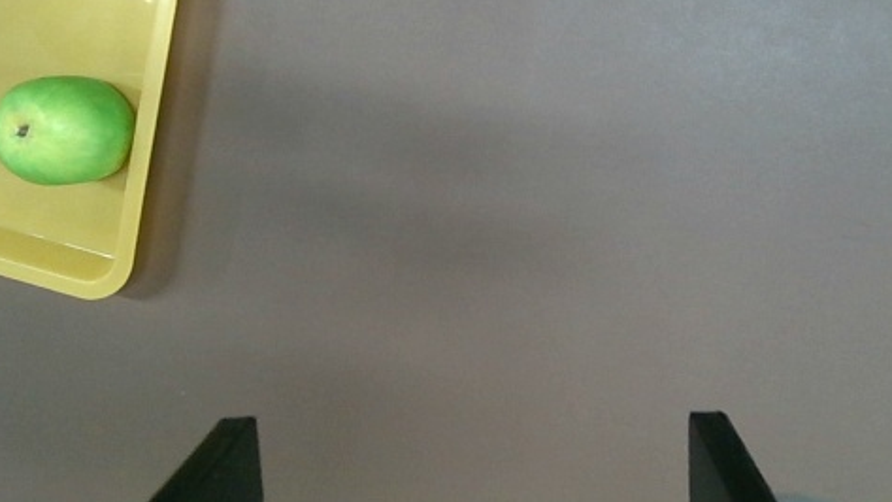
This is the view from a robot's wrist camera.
I need the offset from my fingertips to the apple along my own left/right, up/down and forward/back axes.
Answer:
left by 29 cm, then up by 4 cm, then forward by 32 cm
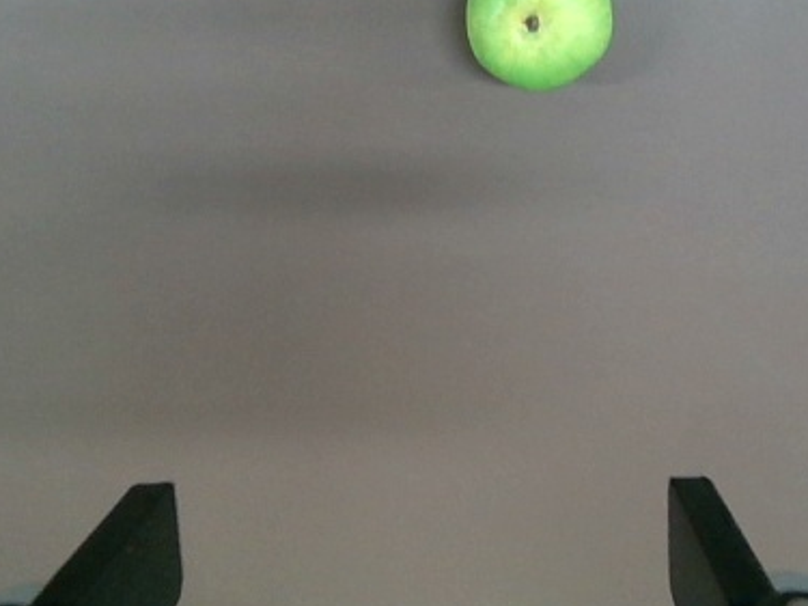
I need the offset from my fingertips to the apple along my own left/right, up/down and forward/back axes.
Answer:
right by 4 cm, then up by 12 cm, then forward by 27 cm
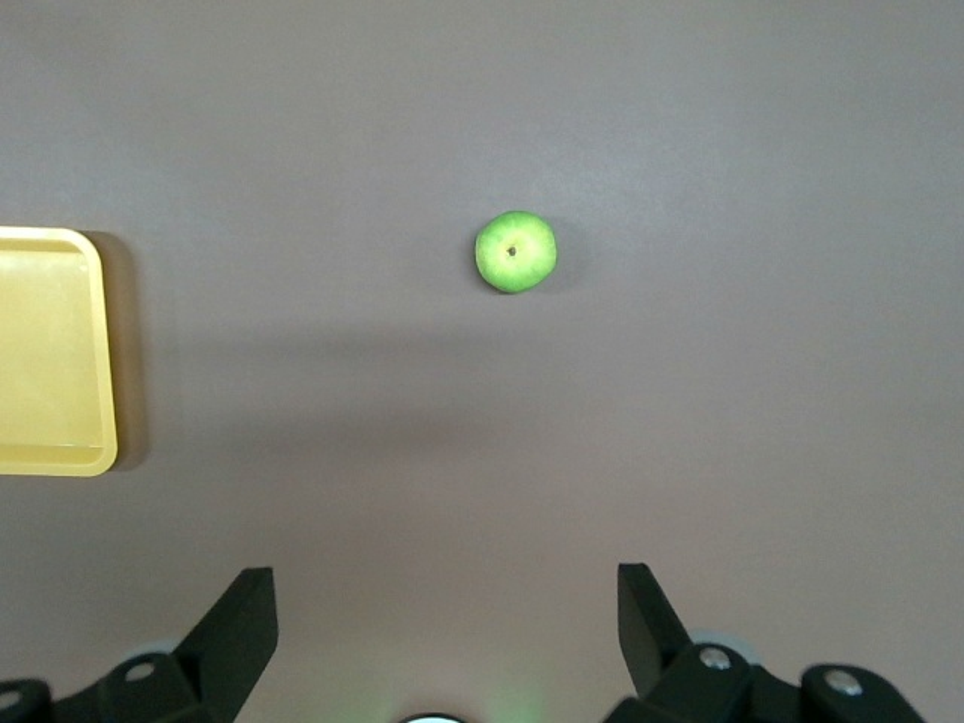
I need the offset from my fingertips to the apple along my own left/right, up/down and forward/back axes.
Answer:
right by 4 cm, then up by 13 cm, then forward by 39 cm
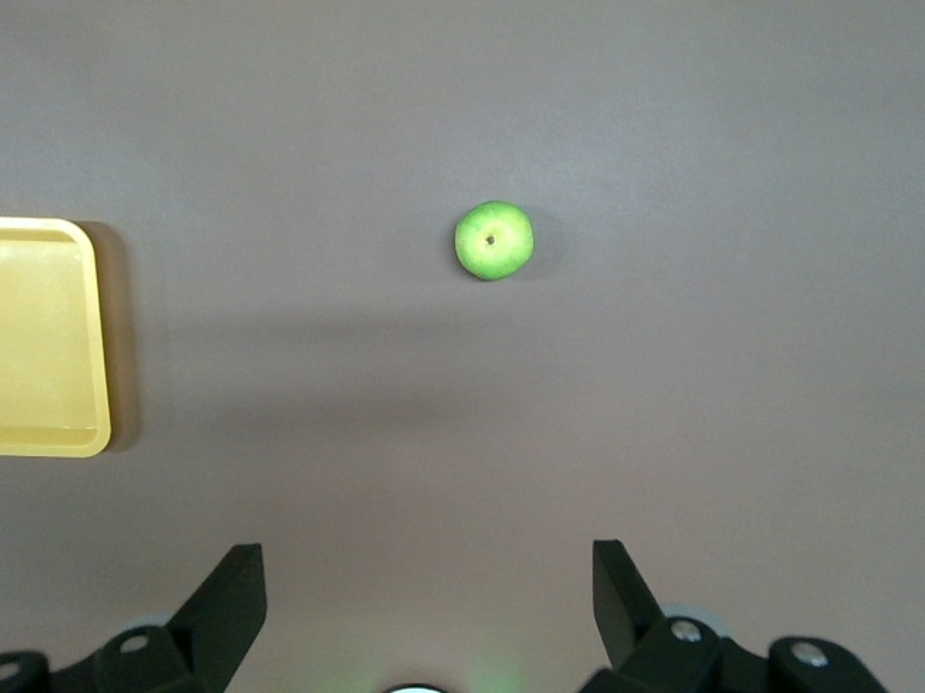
I need the offset from my fingertips to the apple along my own left/right, up/down and forward/back axes.
Answer:
right by 4 cm, then up by 12 cm, then forward by 39 cm
